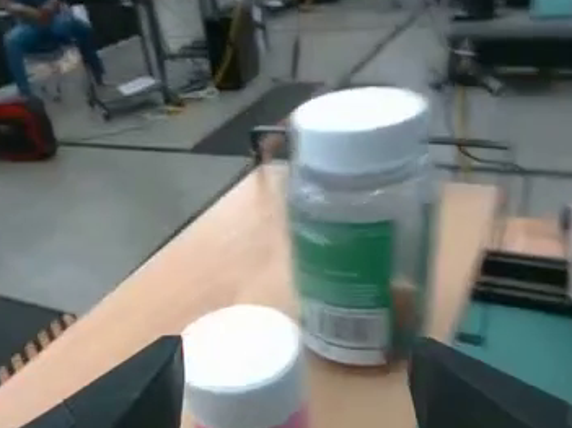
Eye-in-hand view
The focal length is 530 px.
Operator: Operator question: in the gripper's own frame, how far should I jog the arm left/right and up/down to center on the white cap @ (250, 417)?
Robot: Left: 1.0 cm, down: 3.1 cm
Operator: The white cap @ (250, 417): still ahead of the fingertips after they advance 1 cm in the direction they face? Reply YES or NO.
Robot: YES
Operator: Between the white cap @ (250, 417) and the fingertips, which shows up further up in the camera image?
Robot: The fingertips
